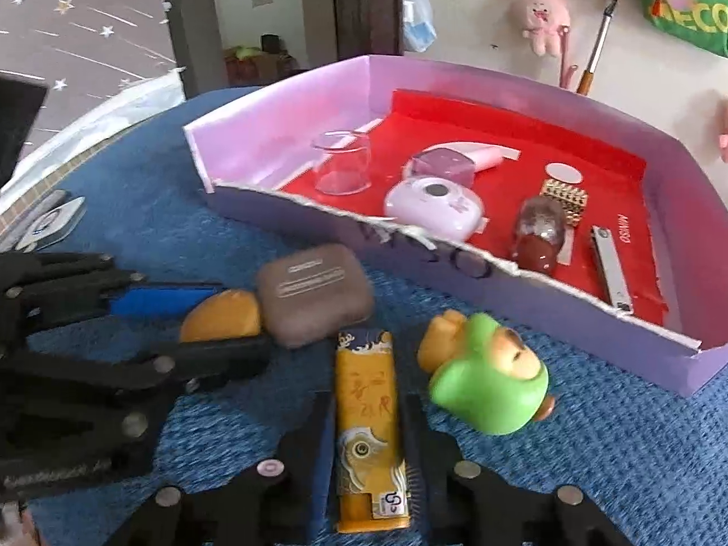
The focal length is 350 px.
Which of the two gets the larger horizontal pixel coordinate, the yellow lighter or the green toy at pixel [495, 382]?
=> the green toy
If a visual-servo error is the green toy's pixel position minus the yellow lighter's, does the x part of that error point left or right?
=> right
